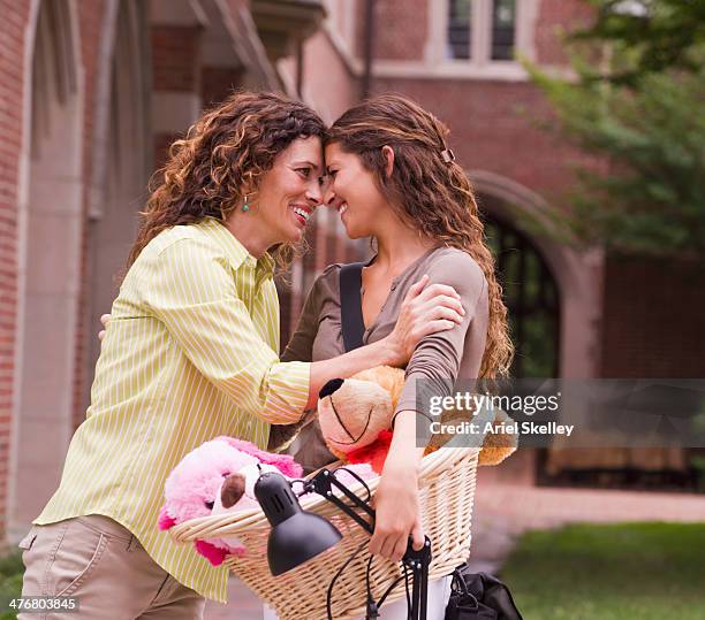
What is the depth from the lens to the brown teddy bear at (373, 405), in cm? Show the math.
Edges: (322, 438), (516, 424)
Actual size across the view ≈ 34.3 cm
Apparent size = √((516 − 322)² + (438 − 424)²) = 195 px
Focal length ≈ 2770 px
Distance = focal length × actual size / apparent size = 2770 × 34.3 / 195 = 487.2 cm
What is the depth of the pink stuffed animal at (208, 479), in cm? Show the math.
Edges: (288, 454), (201, 556)
Actual size across the view ≈ 23.1 cm
Apparent size = √((288 − 201)² + (556 − 454)²) = 134 px
Distance = focal length × actual size / apparent size = 2770 × 23.1 / 134 = 477.5 cm
